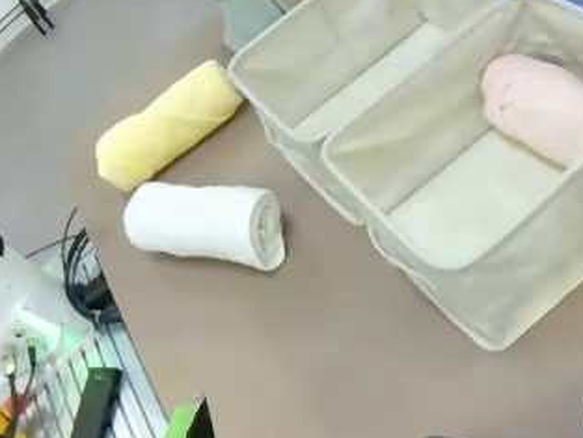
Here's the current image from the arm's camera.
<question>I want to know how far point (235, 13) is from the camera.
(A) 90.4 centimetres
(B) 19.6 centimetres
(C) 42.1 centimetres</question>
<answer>(A) 90.4 centimetres</answer>
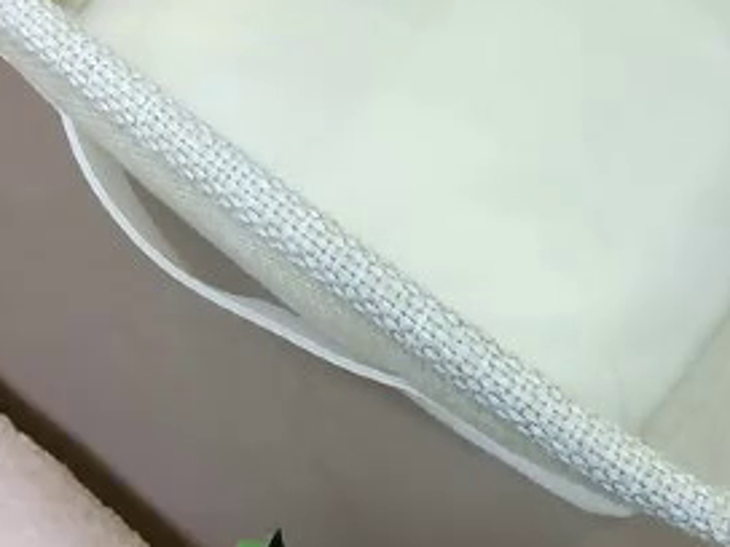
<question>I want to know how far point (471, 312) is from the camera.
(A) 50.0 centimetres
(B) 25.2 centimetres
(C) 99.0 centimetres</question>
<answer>(B) 25.2 centimetres</answer>
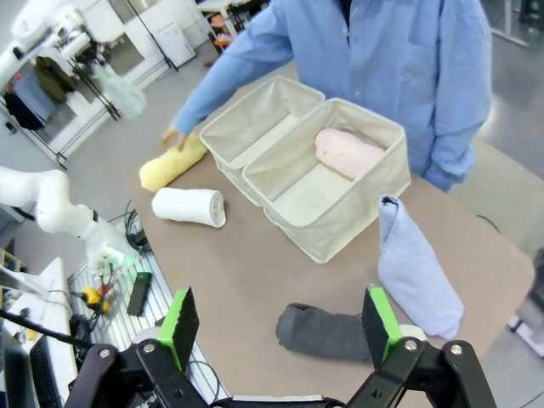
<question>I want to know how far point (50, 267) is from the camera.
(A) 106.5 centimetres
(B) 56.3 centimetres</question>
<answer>(A) 106.5 centimetres</answer>
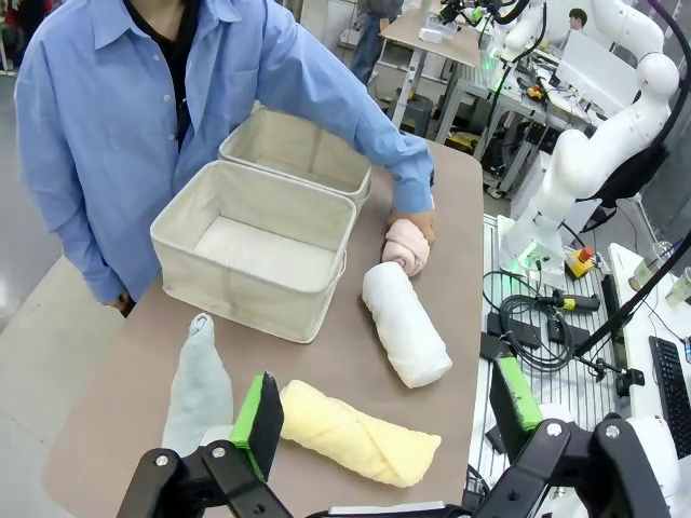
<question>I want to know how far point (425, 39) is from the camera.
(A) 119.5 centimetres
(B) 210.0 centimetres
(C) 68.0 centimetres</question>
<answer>(B) 210.0 centimetres</answer>
